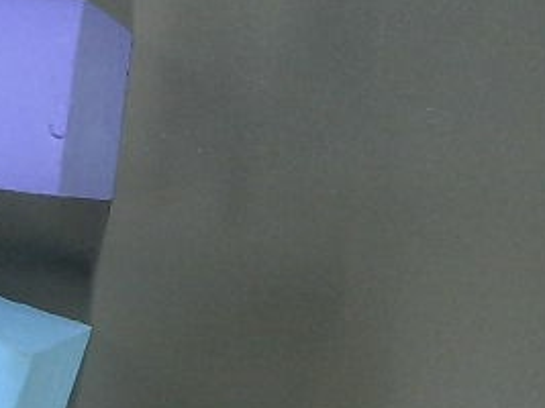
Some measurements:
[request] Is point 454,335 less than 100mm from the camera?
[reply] No
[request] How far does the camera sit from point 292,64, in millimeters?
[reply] ~331mm
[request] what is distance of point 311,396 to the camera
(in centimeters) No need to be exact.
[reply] ~33cm
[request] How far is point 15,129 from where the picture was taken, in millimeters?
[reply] ~277mm
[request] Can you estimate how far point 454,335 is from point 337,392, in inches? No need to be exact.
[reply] ~2in
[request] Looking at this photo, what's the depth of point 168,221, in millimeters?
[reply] ~335mm
